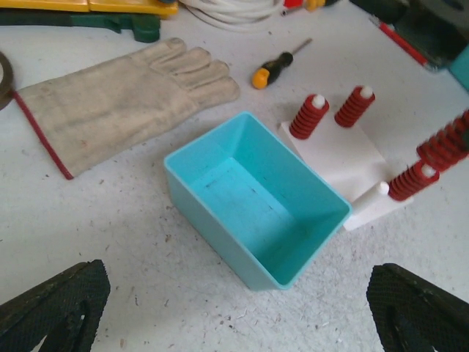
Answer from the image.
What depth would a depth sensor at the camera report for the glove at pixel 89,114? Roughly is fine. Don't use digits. Twelve inches
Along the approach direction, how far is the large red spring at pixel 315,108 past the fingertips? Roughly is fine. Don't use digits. Ten inches
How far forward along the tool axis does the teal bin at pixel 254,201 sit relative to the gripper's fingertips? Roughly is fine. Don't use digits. Eight inches
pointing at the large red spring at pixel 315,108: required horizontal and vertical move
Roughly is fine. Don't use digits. Right by three inches, up by zero inches
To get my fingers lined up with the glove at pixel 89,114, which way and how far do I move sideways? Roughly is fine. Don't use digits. Left by seven inches
